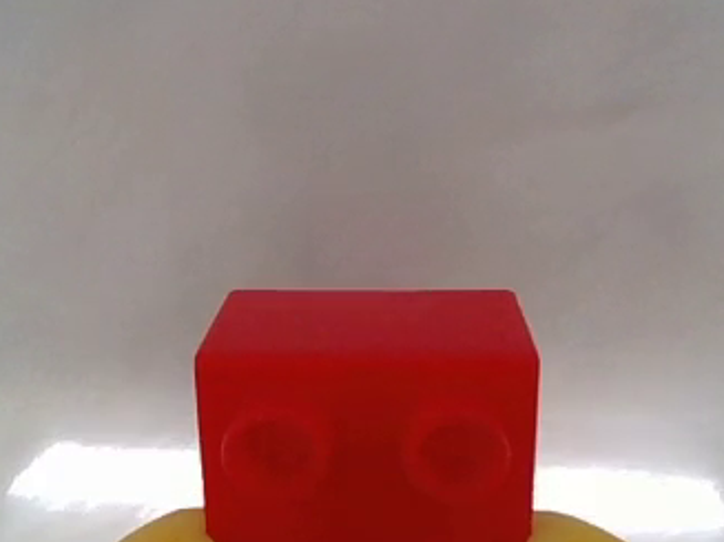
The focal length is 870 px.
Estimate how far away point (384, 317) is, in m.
0.089
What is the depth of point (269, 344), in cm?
8.1
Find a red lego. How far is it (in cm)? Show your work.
Position in the image: (366, 414)
Opposite edges: (209, 533), (528, 533)
Size in pixels = 528 - 209 = 319 px
Actual size ≈ 2.9 cm
Distance = focal length · actual size / size in pixels = 870 · 2.9 / 319 = 7.9 cm
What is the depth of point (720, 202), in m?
0.143
